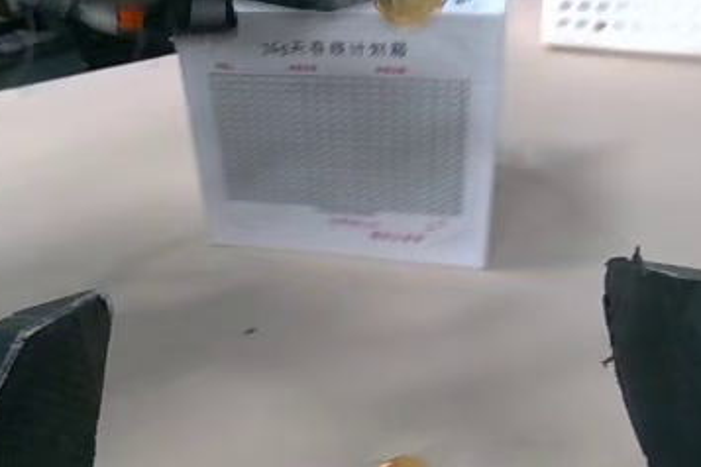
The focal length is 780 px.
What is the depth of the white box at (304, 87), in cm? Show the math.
Physical size ~ 16.6 cm
Edges: (184, 78), (499, 104)
Apparent size = sqrt((499 - 184)**2 + (104 - 78)**2) = 316 px
Distance from the camera = focal length * physical size / apparent size = 780 * 16.6 / 316 = 41.0 cm
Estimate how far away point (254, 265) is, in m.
0.449
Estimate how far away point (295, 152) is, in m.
0.415
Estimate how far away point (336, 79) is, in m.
0.385
